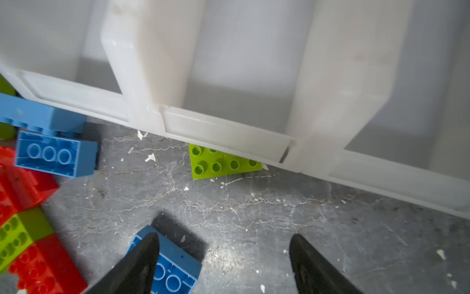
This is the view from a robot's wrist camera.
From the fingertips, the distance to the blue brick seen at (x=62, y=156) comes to 164 millimeters.
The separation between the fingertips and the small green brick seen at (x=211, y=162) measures 67 millimeters.
